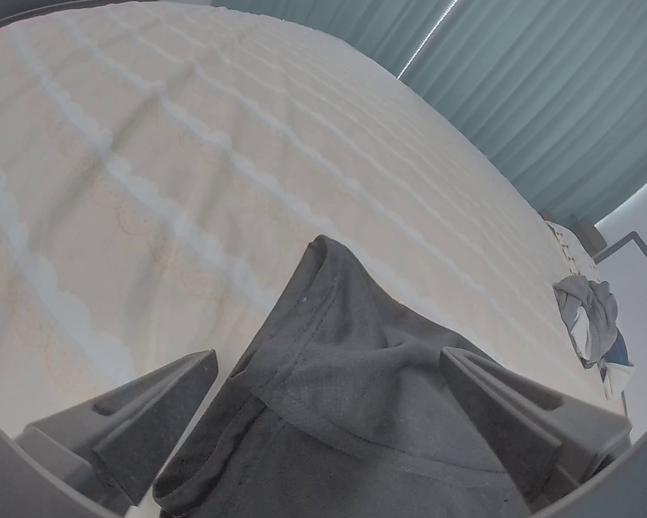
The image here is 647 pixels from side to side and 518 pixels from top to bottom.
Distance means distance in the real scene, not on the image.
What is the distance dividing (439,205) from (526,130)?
4.830 feet

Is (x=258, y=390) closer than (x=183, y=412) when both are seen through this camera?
No

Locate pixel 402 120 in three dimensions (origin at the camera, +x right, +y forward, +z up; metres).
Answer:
(0.174, 0.468, 0.301)

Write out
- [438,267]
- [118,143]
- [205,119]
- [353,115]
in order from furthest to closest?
1. [353,115]
2. [438,267]
3. [205,119]
4. [118,143]

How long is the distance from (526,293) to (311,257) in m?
0.41

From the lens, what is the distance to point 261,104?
234 mm

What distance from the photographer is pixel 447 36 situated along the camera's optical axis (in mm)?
940

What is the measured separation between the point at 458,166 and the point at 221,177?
0.55 metres

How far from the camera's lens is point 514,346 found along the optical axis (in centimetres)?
24.3

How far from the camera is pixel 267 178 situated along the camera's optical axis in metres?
0.18

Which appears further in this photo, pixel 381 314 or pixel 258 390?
pixel 381 314

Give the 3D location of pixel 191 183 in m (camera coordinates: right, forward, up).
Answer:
(-0.089, 0.146, 0.049)

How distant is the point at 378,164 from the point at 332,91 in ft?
0.61

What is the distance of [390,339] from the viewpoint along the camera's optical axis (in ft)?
0.52

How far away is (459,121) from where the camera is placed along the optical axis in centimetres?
121.7

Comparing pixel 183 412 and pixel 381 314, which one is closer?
pixel 183 412

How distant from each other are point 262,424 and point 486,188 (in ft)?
2.34

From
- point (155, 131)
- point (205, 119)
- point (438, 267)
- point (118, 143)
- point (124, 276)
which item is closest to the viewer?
point (124, 276)

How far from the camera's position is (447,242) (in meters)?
0.28

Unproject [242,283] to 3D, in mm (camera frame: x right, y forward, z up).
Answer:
(-46, 134, -14)

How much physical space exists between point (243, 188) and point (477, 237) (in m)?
0.34

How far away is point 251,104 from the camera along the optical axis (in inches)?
8.86

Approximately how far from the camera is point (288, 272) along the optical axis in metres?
0.15
